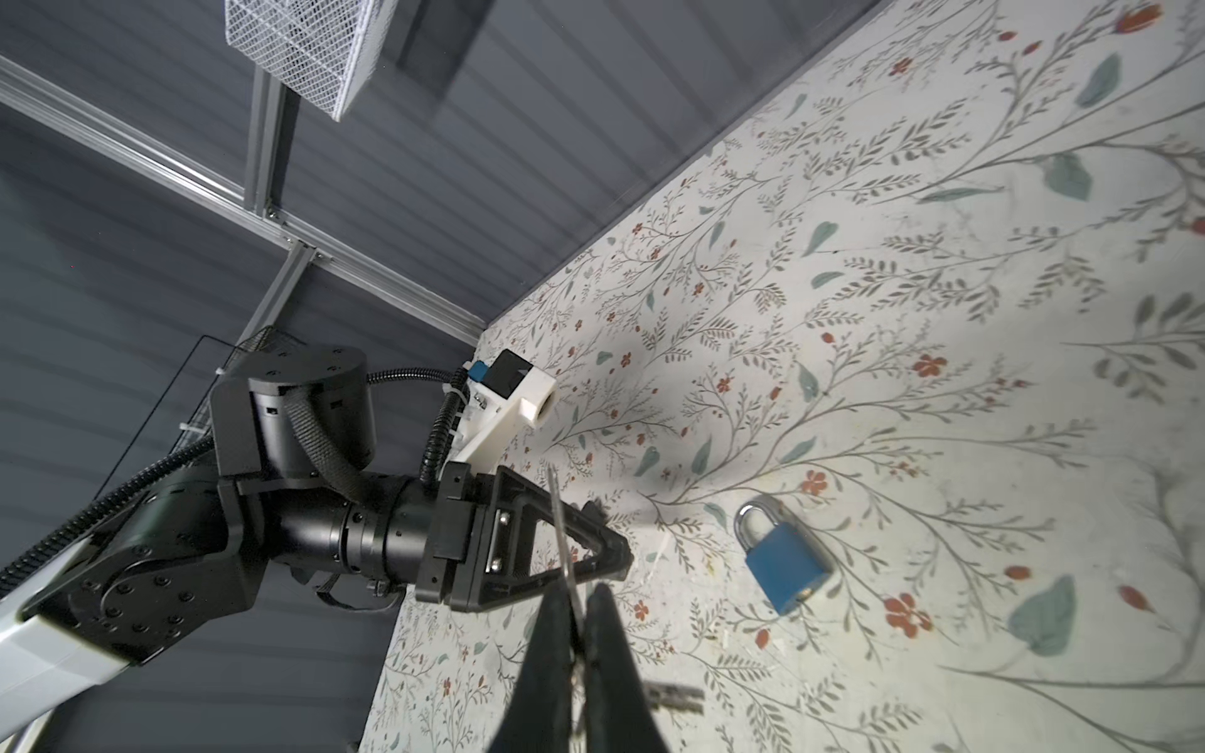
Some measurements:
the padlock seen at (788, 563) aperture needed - 38 mm
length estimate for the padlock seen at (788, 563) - 68 mm
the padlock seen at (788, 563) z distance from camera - 246 mm
